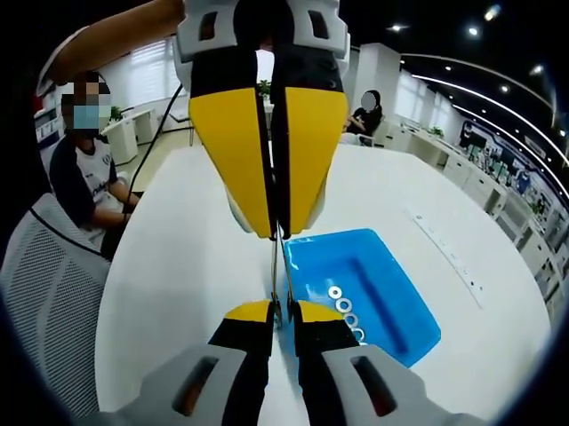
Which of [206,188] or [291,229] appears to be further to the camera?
[206,188]

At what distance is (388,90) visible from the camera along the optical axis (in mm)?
3094

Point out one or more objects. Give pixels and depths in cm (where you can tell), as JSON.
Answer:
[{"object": "mesh chair", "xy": [44, 293]}, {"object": "tweezers", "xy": [275, 267]}, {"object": "blue container", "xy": [383, 267], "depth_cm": 19.7}]

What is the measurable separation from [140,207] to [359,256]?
0.398m

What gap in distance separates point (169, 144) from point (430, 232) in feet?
12.345

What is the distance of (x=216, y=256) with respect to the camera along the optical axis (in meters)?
0.234

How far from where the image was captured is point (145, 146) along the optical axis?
2797 mm

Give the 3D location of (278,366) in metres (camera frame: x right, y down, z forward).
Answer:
(-0.007, 0.140, 0.136)

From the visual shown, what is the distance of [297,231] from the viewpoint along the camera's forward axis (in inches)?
2.41

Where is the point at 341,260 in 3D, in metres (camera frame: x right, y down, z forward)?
(0.075, 0.058, 0.239)

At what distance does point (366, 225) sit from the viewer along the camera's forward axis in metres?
0.312

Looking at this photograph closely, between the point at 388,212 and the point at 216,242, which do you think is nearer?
the point at 216,242

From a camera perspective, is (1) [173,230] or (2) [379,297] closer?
(2) [379,297]

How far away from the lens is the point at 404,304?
158mm

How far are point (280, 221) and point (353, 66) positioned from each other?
4720mm

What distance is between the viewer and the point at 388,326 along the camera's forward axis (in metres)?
0.167

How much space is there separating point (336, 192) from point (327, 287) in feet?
0.776

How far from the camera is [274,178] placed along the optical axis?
2.47 inches
